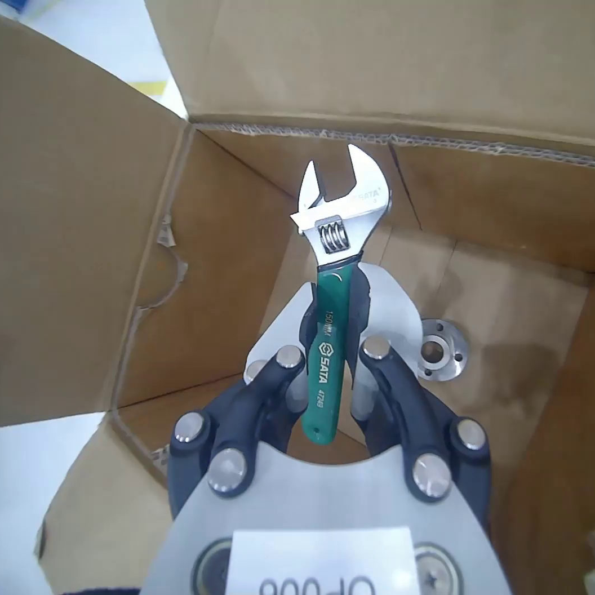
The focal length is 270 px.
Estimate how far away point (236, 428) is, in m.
0.066
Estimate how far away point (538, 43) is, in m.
0.079
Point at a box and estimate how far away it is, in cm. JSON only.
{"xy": [70, 224], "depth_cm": 15.0}
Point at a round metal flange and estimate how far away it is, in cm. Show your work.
Location: (439, 355)
Edge pixels: (441, 381), (446, 321)
Apparent size = sqrt((446 - 441)^2 + (381 - 321)^2) = 60 px
Real size ≈ 5.4 cm
Depth = focal length * real size / apparent size = 270 * 5.4 / 60 = 24.3 cm
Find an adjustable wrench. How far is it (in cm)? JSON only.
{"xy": [338, 224], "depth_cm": 12.3}
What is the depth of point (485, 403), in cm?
22.9
